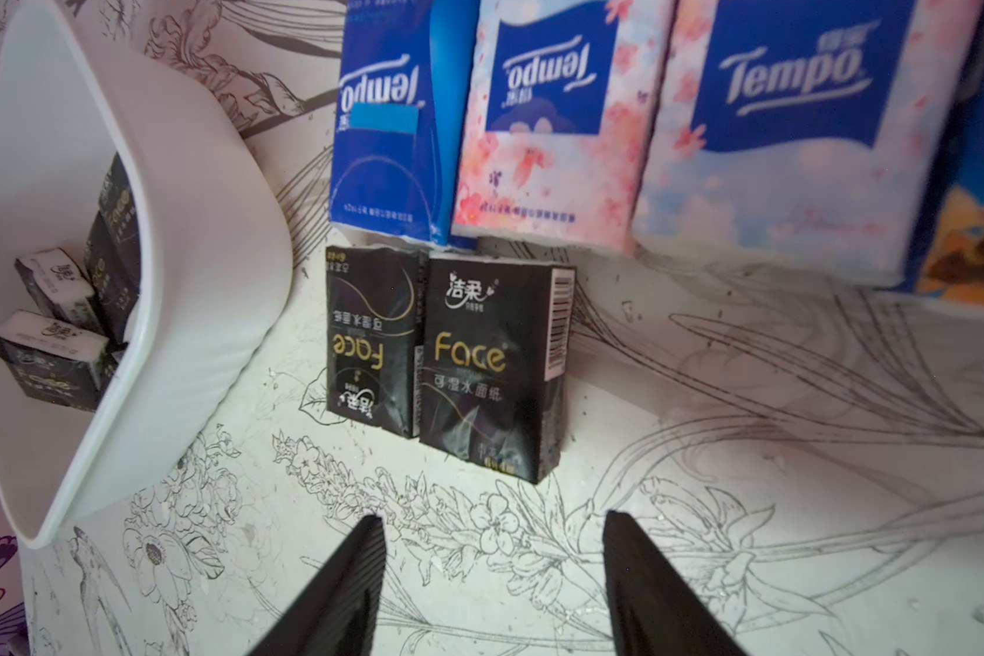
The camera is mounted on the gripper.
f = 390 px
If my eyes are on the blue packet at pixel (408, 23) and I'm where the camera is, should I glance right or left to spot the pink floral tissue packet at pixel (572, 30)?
Right.
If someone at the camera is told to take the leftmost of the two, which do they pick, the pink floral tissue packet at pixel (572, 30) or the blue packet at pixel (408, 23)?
The blue packet.
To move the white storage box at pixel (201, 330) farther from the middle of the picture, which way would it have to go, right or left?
Left.
